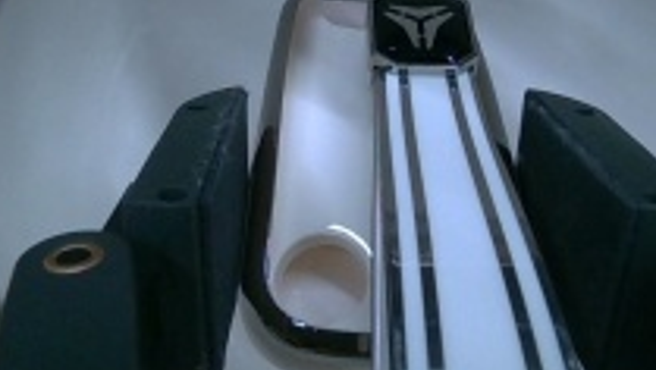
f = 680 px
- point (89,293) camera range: 6.3 cm
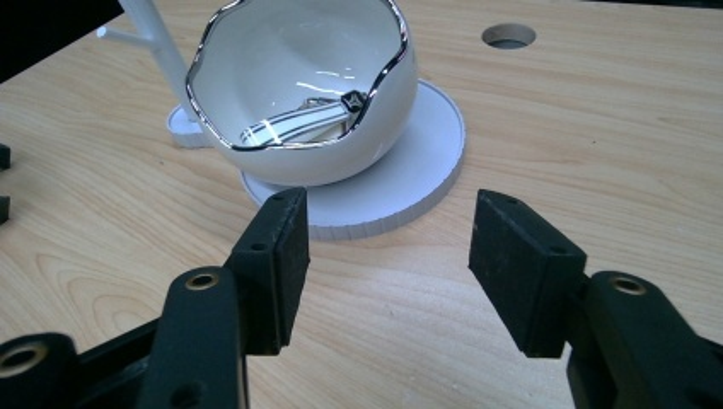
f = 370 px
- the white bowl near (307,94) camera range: 26.7 cm
